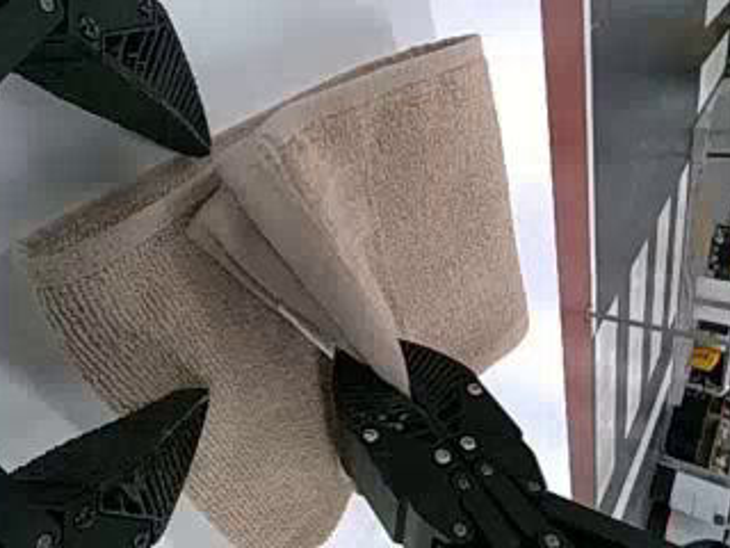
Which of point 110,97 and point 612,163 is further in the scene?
point 612,163

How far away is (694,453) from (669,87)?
19.320 feet

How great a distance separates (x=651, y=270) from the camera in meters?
4.750

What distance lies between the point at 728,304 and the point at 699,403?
6.463 ft

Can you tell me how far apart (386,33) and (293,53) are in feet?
0.217

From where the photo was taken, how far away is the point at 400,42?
27.1 centimetres

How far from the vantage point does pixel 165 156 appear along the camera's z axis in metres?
0.208

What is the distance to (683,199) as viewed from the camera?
5434 millimetres

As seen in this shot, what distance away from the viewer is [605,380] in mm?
4017

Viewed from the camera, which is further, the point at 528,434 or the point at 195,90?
the point at 528,434

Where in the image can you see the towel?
(420, 195)

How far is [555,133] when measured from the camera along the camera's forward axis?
2454 millimetres

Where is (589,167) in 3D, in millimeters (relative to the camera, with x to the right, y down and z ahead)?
(1378, -651, 2923)

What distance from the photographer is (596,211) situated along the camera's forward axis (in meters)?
3.162

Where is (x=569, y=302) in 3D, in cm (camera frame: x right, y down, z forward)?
(129.2, 18.1, 303.3)

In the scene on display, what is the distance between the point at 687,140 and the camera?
5.182 m

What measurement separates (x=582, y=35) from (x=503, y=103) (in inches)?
105.24

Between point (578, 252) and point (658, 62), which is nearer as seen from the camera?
point (578, 252)
